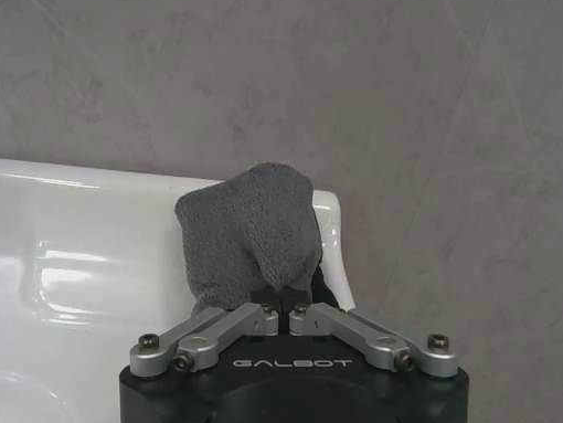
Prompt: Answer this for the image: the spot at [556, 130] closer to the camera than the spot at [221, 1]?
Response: No

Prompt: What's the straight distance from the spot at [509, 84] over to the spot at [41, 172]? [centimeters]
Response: 32.8

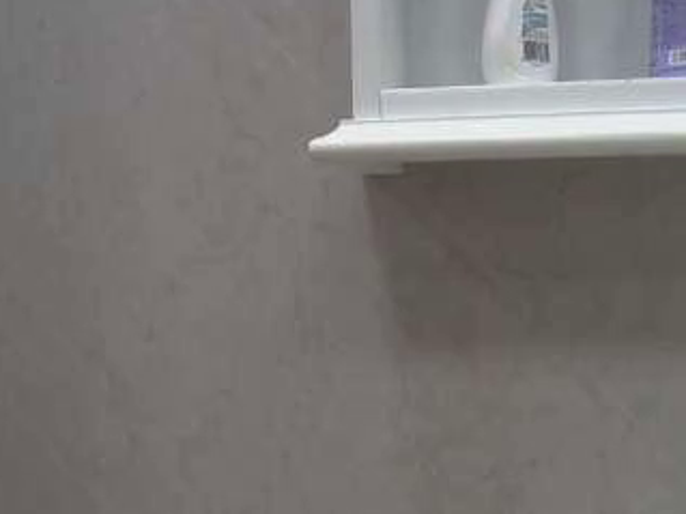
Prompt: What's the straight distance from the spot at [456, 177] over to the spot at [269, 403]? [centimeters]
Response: 21.7

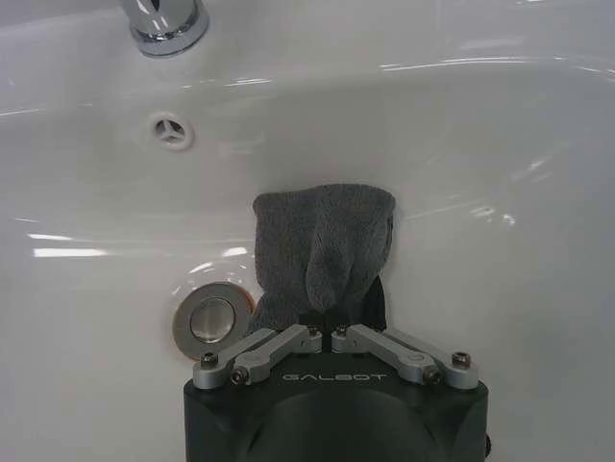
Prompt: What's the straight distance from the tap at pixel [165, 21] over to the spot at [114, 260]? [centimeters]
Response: 16.8

